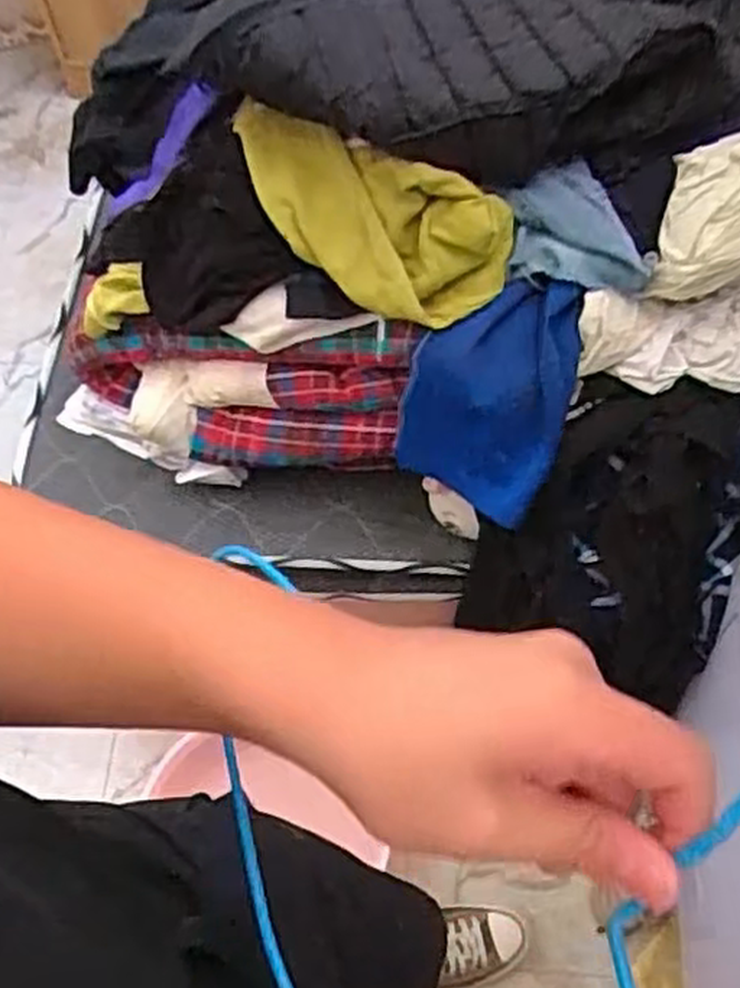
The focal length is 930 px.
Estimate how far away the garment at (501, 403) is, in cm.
102.1
